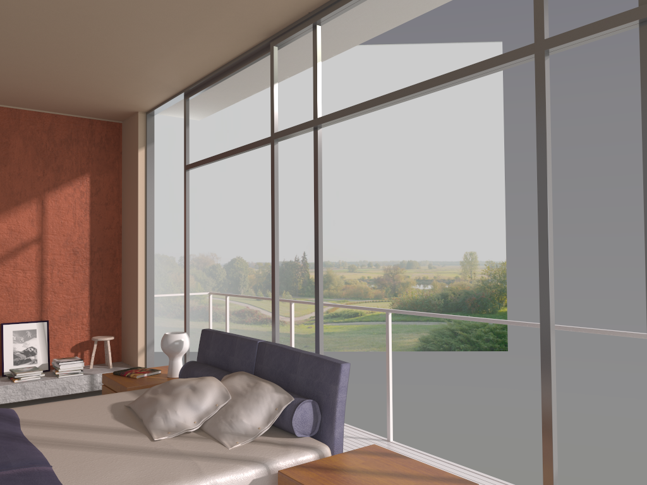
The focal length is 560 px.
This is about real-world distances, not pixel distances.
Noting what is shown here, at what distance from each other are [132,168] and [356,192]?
17.1 metres

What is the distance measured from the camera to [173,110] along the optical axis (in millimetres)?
6287

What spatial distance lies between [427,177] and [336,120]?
19923mm

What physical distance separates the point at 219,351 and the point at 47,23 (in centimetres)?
262

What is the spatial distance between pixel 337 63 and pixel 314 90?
2052 cm

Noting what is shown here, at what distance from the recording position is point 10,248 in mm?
6028

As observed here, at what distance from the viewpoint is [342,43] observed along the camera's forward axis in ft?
14.4

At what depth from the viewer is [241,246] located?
23.3 meters

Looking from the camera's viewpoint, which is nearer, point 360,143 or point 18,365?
point 18,365

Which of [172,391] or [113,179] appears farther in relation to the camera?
[113,179]

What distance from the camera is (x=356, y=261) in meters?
23.1

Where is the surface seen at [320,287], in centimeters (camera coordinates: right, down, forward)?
(-2, 30, 380)

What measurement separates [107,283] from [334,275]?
1675 cm

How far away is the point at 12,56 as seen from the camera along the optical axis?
459cm

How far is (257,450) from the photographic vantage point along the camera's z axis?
8.67 ft

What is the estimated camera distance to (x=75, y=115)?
6.47 m

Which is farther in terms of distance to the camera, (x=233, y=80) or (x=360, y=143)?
(x=360, y=143)

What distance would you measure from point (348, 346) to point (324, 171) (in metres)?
7.28

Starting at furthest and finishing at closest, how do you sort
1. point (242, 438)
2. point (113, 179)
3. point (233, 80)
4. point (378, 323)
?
point (378, 323)
point (113, 179)
point (233, 80)
point (242, 438)

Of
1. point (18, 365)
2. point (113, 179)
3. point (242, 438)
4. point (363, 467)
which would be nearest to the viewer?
point (363, 467)

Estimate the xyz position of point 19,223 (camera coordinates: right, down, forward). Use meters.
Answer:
(-3.30, -0.21, 6.09)

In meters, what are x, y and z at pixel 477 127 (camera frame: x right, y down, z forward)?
(6.34, -4.73, 23.00)

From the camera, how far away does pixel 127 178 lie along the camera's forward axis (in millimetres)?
6605
